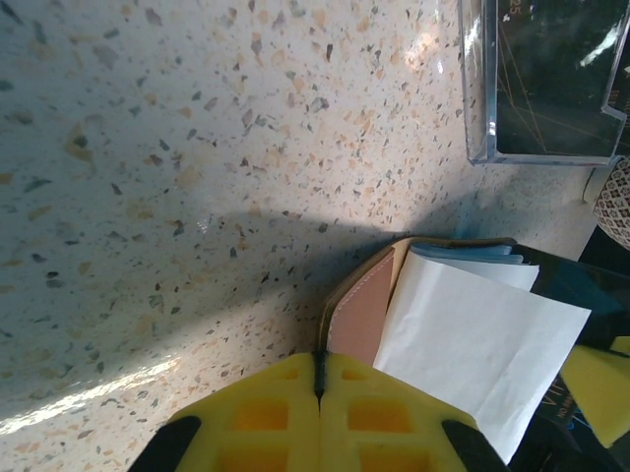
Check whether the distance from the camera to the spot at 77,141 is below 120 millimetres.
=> Yes
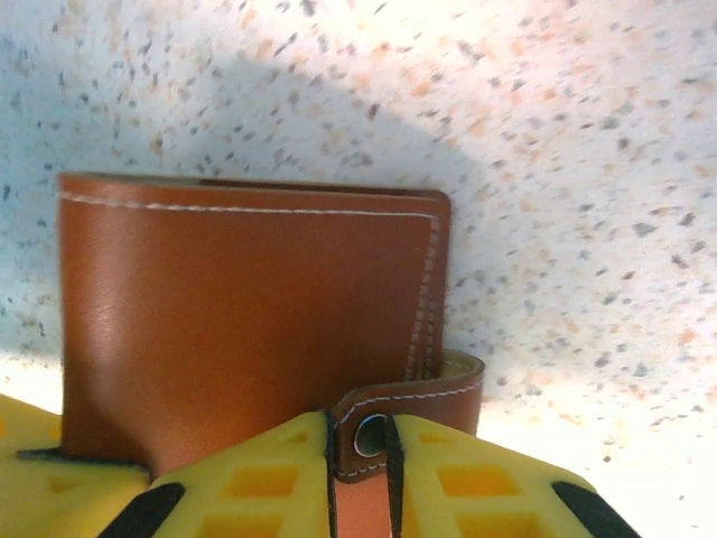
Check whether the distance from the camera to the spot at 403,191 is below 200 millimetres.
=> Yes
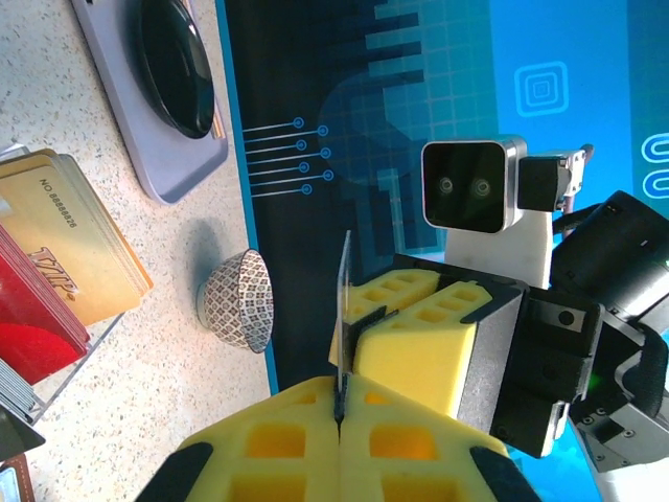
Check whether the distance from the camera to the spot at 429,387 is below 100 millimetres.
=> No
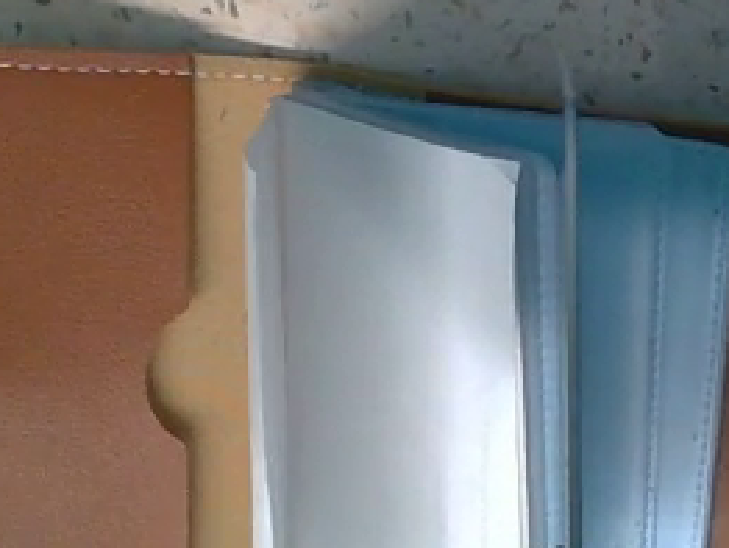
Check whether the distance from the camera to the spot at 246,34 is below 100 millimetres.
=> No
